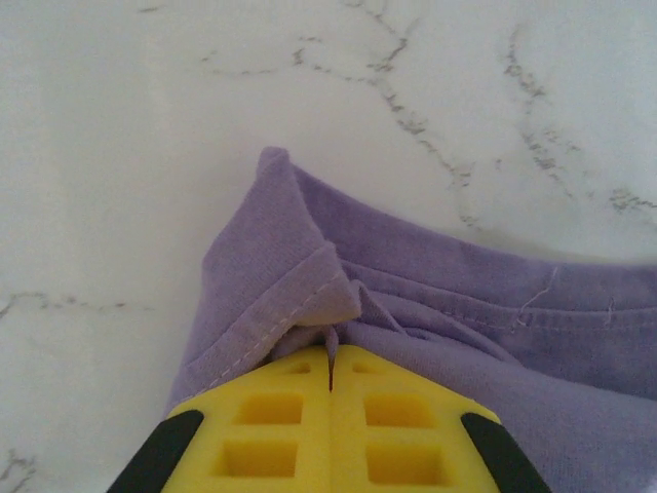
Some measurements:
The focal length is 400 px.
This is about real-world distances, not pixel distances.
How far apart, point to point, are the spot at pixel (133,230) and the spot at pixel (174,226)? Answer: approx. 0.8 centimeters
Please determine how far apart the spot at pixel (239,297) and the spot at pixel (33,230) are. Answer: approx. 4.3 centimeters
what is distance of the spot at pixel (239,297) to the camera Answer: approx. 7.8 centimeters
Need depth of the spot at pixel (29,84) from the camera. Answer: approx. 7.5 centimeters
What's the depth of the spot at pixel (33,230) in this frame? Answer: approx. 7.9 centimeters
